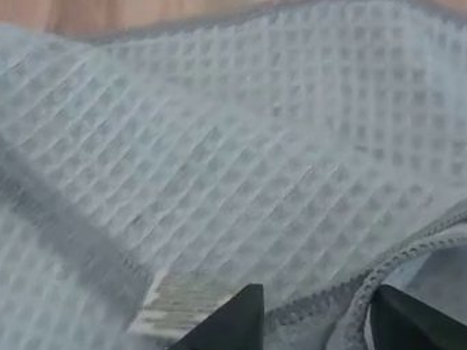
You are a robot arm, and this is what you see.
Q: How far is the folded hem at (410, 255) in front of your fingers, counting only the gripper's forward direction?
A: around 2.1 centimeters
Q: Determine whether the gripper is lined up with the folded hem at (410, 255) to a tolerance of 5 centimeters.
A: yep
